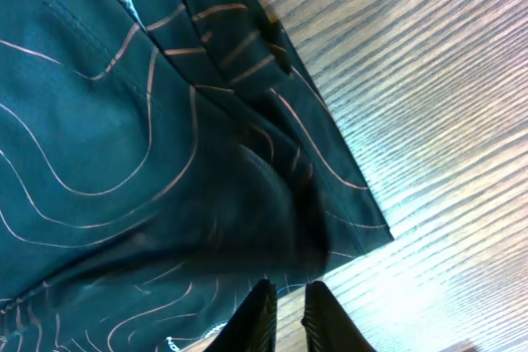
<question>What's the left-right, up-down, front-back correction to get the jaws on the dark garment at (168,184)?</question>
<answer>57 mm to the left, 6 mm up and 64 mm forward, relative to the hand.</answer>
